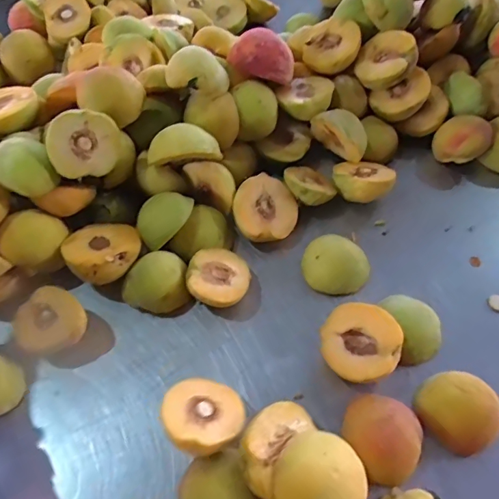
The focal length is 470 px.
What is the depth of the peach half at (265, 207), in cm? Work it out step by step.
Opposite edges: (264, 172), (264, 242)
Real size ≈ 6.8 cm
Size in pixels = 242 − 172 = 70 px
Depth = focal length × real size / size in pixels = 470 × 6.8 / 70 = 45.7 cm
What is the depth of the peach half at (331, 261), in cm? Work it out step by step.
Opposite edges: (301, 265), (370, 265)
Real size ≈ 6.4 cm
Size in pixels = 370 − 301 = 69 px
Depth = focal length × real size / size in pixels = 470 × 6.4 / 69 = 43.6 cm
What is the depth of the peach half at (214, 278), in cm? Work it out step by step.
Opposite edges: (185, 278), (251, 278)
Real size ≈ 5.9 cm
Size in pixels = 251 − 185 = 66 px
Depth = focal length × real size / size in pixels = 470 × 5.9 / 66 = 42.0 cm
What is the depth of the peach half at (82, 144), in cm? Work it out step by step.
Opposite edges: (45, 144), (120, 144)
Real size ≈ 6.7 cm
Size in pixels = 120 − 45 = 75 px
Depth = focal length × real size / size in pixels = 470 × 6.7 / 75 = 42.0 cm
